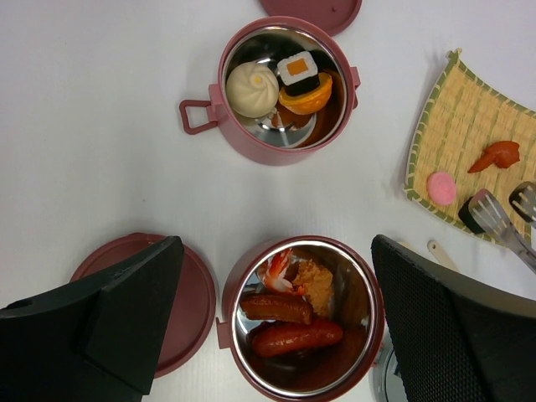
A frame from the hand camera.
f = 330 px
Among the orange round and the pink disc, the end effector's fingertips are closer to the orange round.
